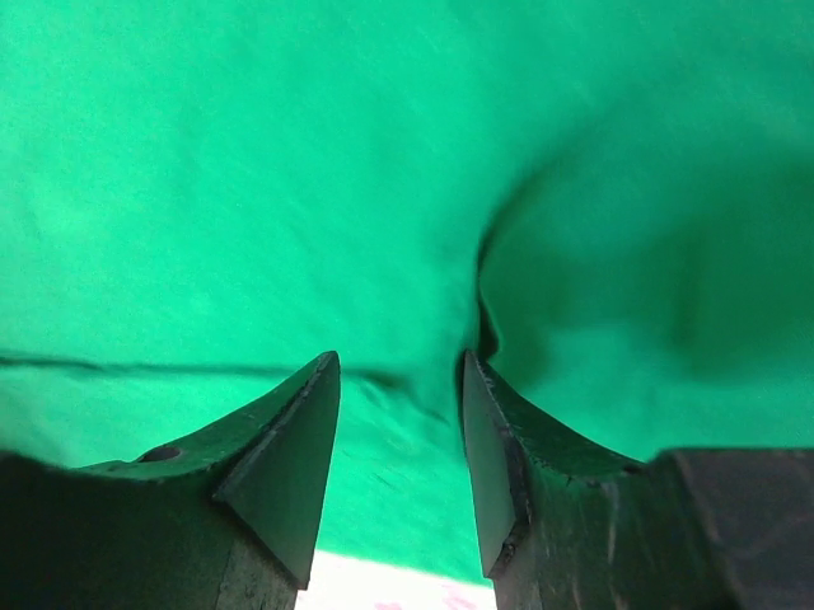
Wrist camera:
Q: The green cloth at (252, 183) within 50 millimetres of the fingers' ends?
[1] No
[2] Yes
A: 1
